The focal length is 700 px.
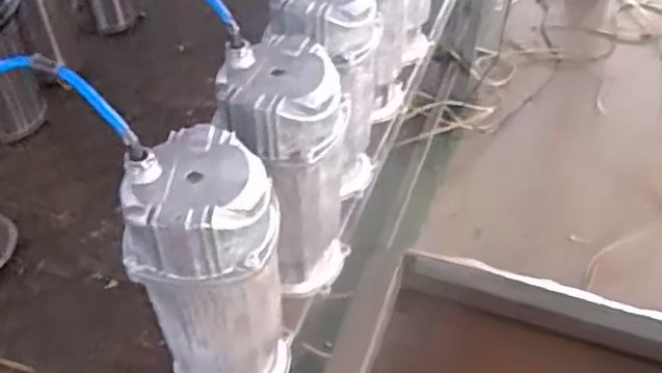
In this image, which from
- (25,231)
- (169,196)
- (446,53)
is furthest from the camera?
(446,53)

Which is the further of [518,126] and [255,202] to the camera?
[518,126]

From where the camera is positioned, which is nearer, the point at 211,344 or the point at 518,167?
the point at 211,344

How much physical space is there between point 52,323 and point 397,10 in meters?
0.604

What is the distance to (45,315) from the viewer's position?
854mm

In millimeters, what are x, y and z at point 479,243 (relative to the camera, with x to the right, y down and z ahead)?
(505, 194, 2354)

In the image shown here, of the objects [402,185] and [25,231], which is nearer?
[25,231]

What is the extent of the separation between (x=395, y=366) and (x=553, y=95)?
183.0 centimetres

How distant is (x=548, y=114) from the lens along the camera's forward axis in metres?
2.504

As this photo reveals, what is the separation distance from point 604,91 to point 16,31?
211.3cm

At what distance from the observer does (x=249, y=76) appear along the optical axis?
0.687 m

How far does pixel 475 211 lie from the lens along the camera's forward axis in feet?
7.829

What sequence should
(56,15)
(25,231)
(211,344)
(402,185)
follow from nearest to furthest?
(211,344) < (25,231) < (56,15) < (402,185)

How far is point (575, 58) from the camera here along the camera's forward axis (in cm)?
259.3

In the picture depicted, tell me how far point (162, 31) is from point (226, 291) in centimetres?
86.3

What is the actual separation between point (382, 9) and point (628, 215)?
1.693 metres

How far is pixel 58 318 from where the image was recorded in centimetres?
84.9

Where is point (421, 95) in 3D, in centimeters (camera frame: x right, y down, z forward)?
(27.9, -28.2, 214.8)

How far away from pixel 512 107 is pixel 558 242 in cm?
51.5

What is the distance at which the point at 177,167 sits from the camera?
60.0 centimetres

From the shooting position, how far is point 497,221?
7.804ft

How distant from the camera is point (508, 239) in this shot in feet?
7.712

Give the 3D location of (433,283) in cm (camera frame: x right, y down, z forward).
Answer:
(14.4, 13.5, 96.9)
